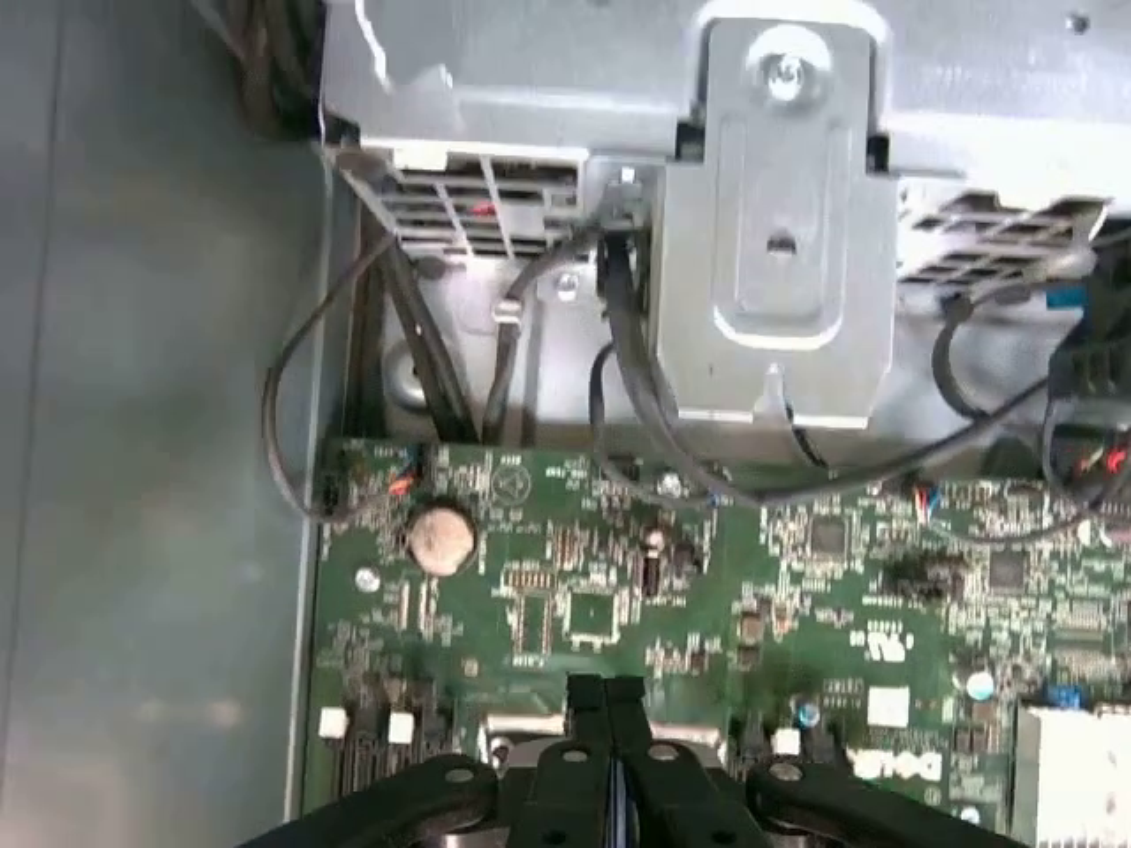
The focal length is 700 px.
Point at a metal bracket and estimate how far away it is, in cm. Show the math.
Location: (774, 246)
Edge pixels: (663, 217), (895, 227)
Span in the image = √((895 − 663)² + (227 − 217)²) = 232 px
Actual span ≈ 4.8 cm
Distance = focal length × actual span ÷ span in the image = 700 × 4.8 ÷ 232 = 14.5 cm
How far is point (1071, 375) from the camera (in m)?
0.172
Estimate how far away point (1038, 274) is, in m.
0.203
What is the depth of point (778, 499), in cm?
21.1
